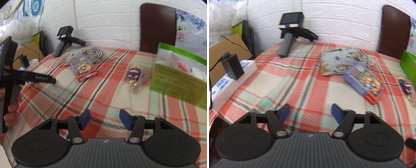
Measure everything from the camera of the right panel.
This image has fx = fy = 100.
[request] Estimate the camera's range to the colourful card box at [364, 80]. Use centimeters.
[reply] approx. 16.4 centimeters
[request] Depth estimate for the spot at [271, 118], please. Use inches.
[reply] approx. 3.2 inches
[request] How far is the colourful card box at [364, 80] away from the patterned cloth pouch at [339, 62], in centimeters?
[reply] approx. 6.6 centimeters
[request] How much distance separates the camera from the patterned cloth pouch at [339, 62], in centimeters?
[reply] approx. 19.9 centimeters
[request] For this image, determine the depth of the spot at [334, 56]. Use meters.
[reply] approx. 0.206 meters
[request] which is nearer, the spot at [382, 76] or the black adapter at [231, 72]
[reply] the black adapter at [231, 72]
